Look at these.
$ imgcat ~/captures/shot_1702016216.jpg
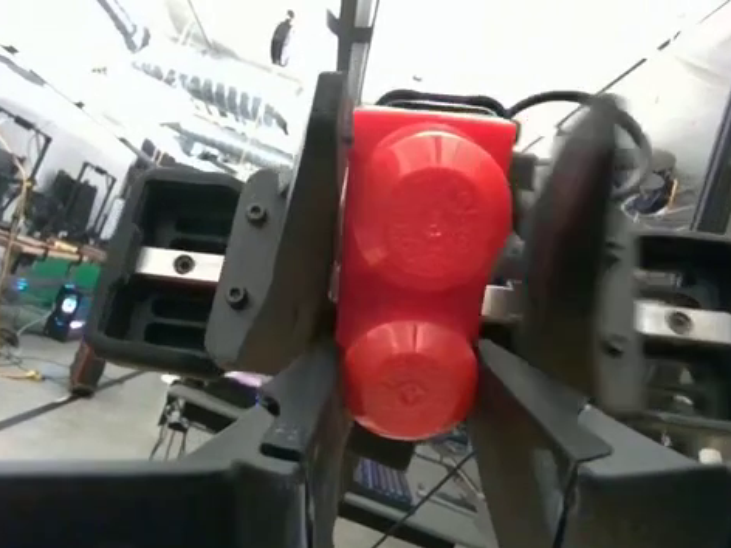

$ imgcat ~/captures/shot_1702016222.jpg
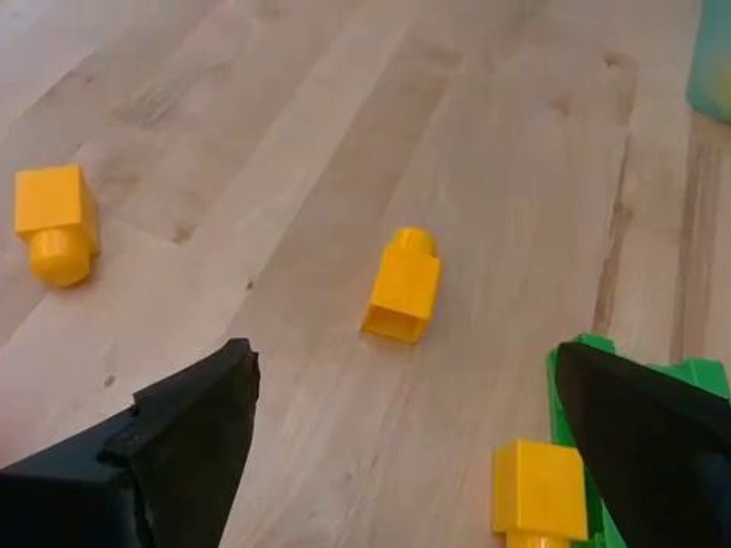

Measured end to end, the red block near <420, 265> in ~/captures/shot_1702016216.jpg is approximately 62mm.
